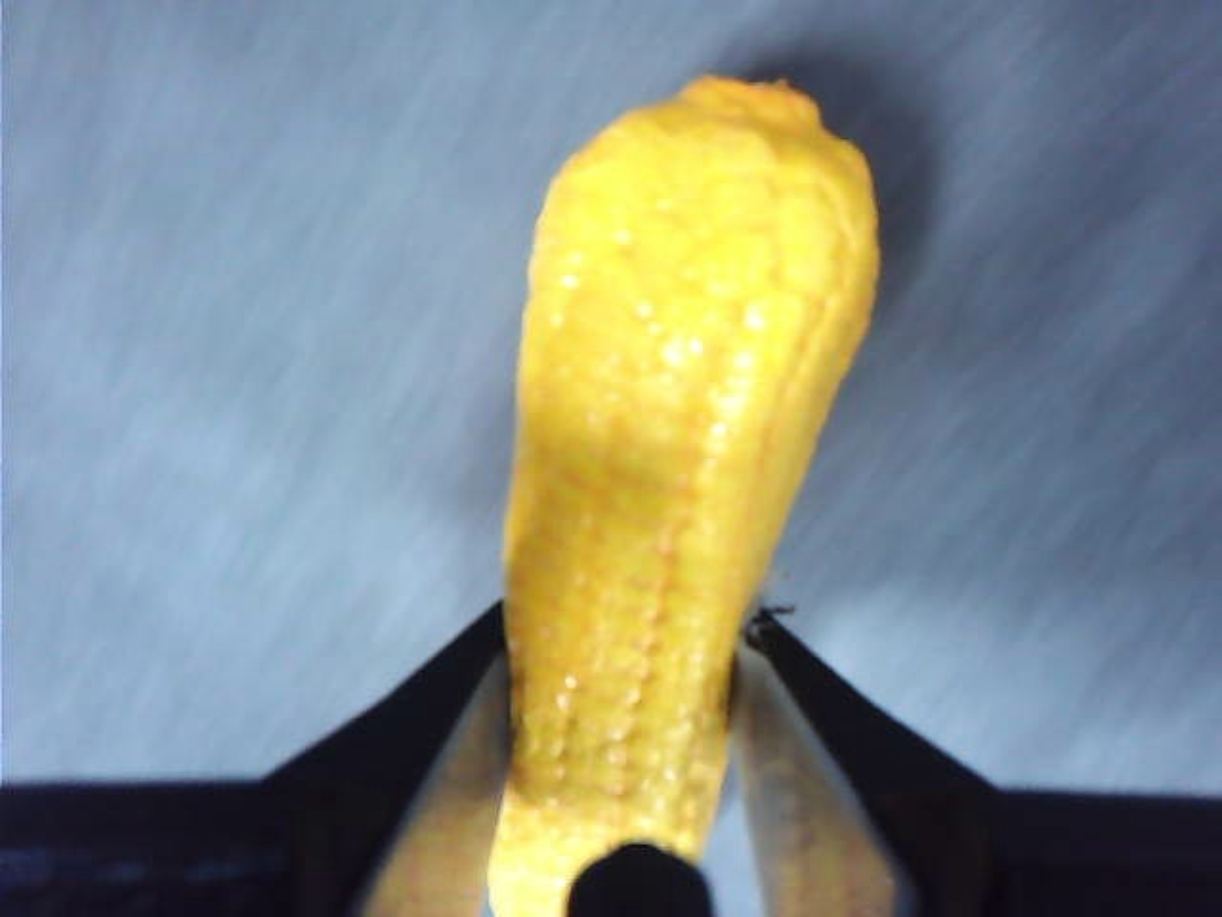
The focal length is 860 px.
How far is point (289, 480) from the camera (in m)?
0.152
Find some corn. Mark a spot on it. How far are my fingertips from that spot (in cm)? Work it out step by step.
Where the fingertips would meet: at (625, 622), depth ≈ 13.4 cm
Corn: at (707, 256), depth ≈ 8.9 cm
Forward = object depth - fingertip depth = 8.9 - 13.4 = -4.5 cm
Right of the fingertips ≈ 0.9 cm
Down from the fingertips ≈ -4.7 cm
Straight-line distance = √(forward² + right² + down²) = √((-4.5)² + 0.9² + (-4.7)²) = 6.6 cm
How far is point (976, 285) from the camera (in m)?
0.127
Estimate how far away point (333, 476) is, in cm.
15.1
